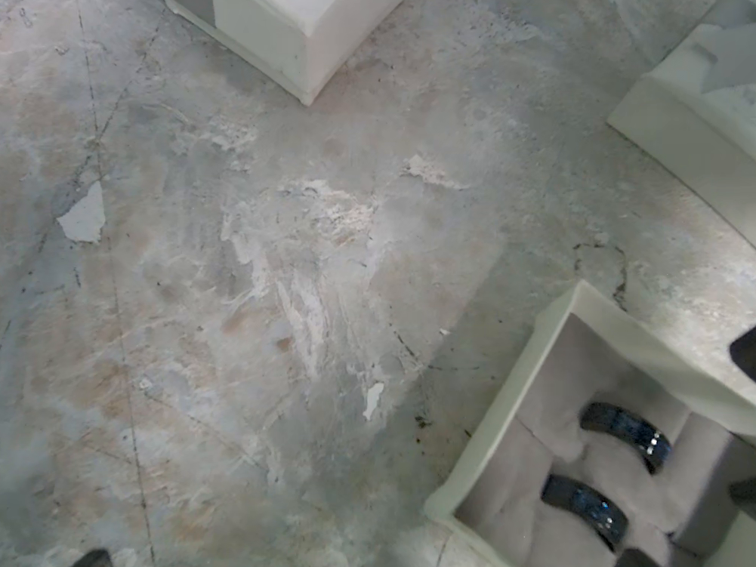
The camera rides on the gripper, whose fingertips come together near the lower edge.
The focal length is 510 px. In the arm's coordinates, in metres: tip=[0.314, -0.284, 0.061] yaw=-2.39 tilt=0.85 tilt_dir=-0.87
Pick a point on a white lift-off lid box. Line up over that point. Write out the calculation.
White lift-off lid box: pixel (737, 565)
Where the gripper would land: (353, 540)
Gap right in the image ≈ 0.108 m
Gap up in the image ≈ -0.006 m
Image right, in the arm's axes = (cos(yaw), sin(yaw)) = (cos(-2.39), sin(-2.39)) = (-0.731, -0.683)
Image up, in the arm's axes = (-sin(yaw), cos(yaw)) = (0.683, -0.731)
Move = gap right × image right + gap up × image up = 0.108 × (-0.731, -0.683) + (-0.006) × (0.683, -0.731) = (-0.083, -0.069) m
New position = tip + move = (0.314, -0.284) + (-0.083, -0.069) = (0.231, -0.353) m
Distance to move = √((-0.083)² + (-0.069)²) = 0.108 m
Lined up before moving (within 0.02 m)? 0.108 ≥ 0.02, so no
